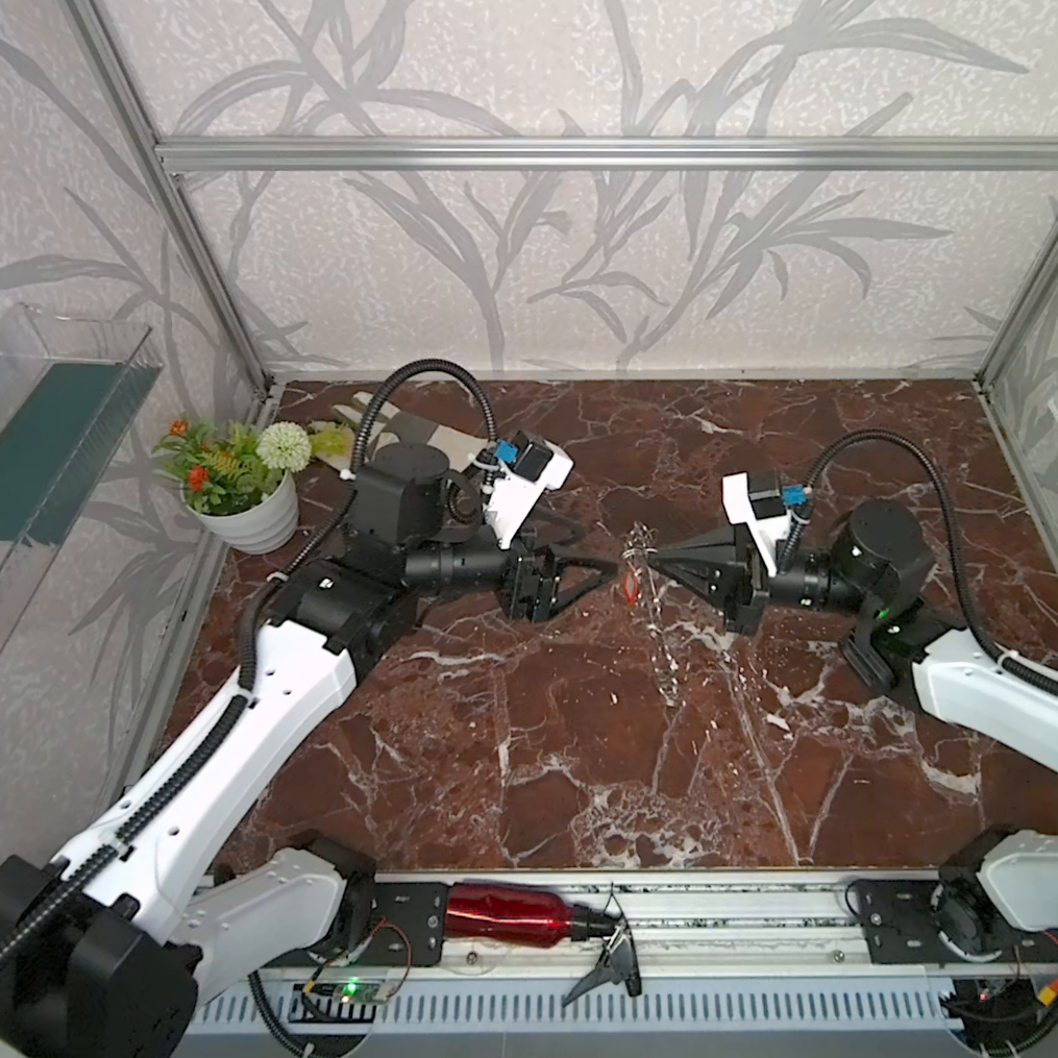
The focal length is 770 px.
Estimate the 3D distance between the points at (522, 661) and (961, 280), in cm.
85.2
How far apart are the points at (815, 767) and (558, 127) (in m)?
0.825
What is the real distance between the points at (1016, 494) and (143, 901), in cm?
111.8
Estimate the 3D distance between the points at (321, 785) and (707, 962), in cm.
44.0
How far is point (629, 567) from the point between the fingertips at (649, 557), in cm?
2.2
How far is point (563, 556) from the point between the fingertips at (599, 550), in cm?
8.3
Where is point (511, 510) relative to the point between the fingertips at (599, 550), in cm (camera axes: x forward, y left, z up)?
-7.2, 7.3, 4.3
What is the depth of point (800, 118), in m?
0.967
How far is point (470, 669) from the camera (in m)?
0.929
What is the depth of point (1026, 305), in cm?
115.1
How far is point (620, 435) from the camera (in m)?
1.171
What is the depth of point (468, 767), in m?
0.855
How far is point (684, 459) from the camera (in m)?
1.139
